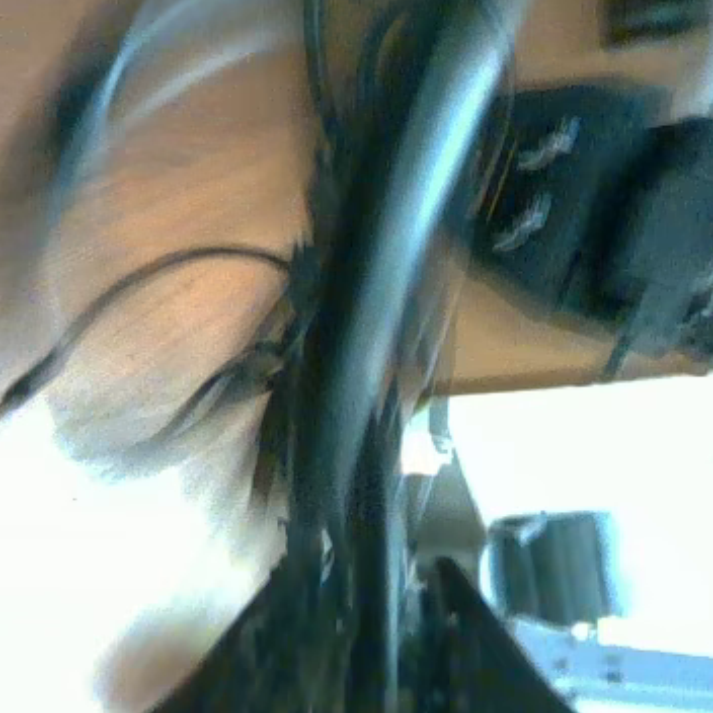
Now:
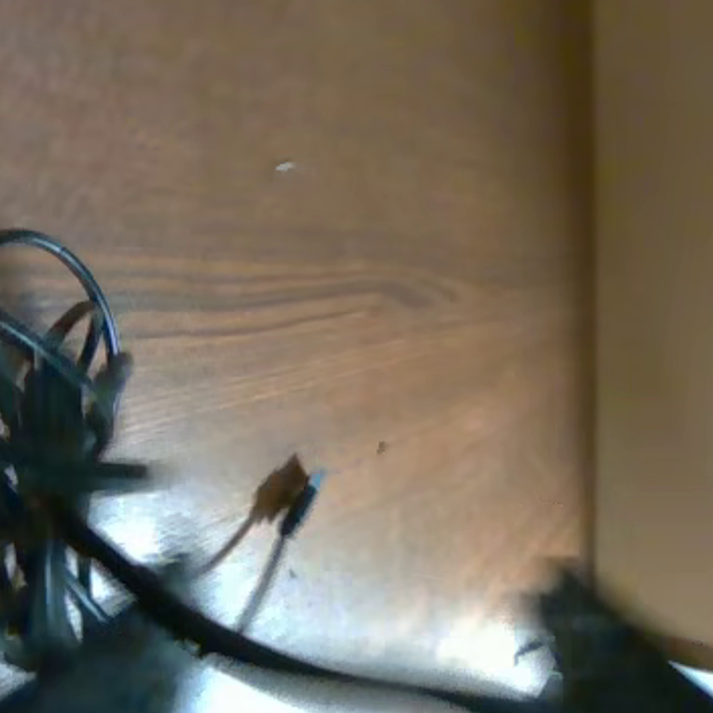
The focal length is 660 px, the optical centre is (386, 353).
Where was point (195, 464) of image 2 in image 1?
[25, 334]
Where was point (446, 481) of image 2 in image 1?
[246, 307]
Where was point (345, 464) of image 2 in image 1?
[149, 311]
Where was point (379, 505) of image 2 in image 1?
[191, 335]
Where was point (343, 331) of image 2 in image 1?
[109, 210]
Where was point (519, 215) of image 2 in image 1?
[246, 72]
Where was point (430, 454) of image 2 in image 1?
[223, 289]
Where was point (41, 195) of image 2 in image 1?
out of view
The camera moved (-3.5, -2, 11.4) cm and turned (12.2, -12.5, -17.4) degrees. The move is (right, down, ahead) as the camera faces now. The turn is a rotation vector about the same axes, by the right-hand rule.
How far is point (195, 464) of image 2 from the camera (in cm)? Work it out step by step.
Match in image 1: (25, 334)
Lens distortion: small
Without the rotation = (25, 334) rotated by (-12.2, 12.5, 17.4) degrees = (192, 391)
Parallax in y = 391 - 464 = -73 px
Pixels from centre = 391 - 353 = 38 px
Depth = (focal length × move down - pixels from centre × move ahead) / parallax = (660 × (-2) - 38 × 11.4) / (-73) = (-1320 - 433.2) / (-73) = -1753.2 / (-73) = 24.0 cm
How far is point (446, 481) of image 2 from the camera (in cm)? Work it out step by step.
Match in image 1: (246, 307)
Lens distortion: small
Without the rotation = (246, 307) rotated by (-12.2, 12.5, 17.4) degrees = (389, 429)
Parallax in x = 389 - 446 = -57 px
Pixels from centre = 389 - 386 = 3 px
Depth = (focal length × move right - pixels from centre × move ahead) / parallax = (660 × (-3.5) - 3 × 11.4) / (-57) = (-2310 - 34.2) / (-57) = -2344.2 / (-57) = 41.1 cm
